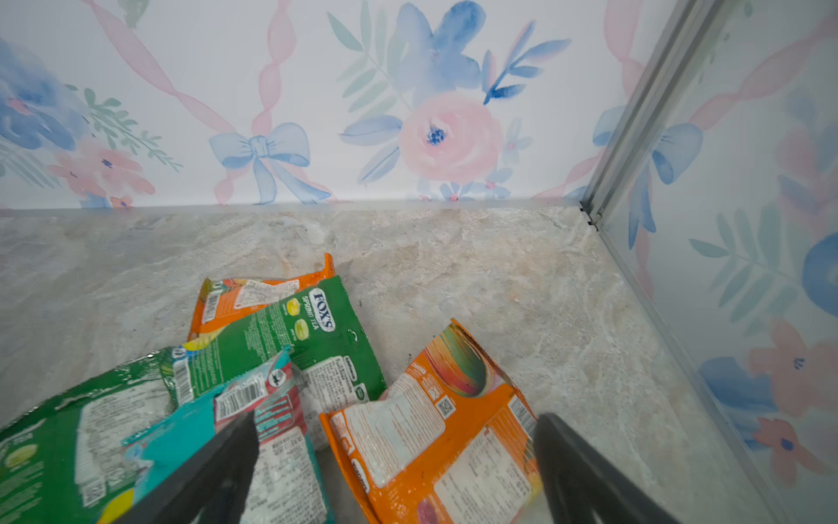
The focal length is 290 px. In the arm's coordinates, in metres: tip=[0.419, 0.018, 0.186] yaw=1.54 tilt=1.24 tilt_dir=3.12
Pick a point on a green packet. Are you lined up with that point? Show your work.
Green packet: pixel (312, 322)
Spot straight below the gripper: (400, 500)
Error right in the picture ≈ -0.079 m
Error up in the picture ≈ 0.122 m
Picture right, in the arm's axes = (cos(yaw), sin(yaw)) = (cos(1.54), sin(1.54)) = (0.031, 1.000)
Picture up, in the arm's axes = (-sin(yaw), cos(yaw)) = (-1.000, 0.031)
Move = error right * picture right + error up * picture up = -0.079 * (0.031, 1.000) + 0.122 * (-1.000, 0.031) = (-0.124, -0.075) m
Target = tip + move = (0.419, 0.018) + (-0.124, -0.075) = (0.295, -0.057) m
Distance to move = sqrt((-0.124)^2 + (-0.075)^2) = 0.145 m
Lined up (within 0.02 m)? 0.145 >= 0.02, so no
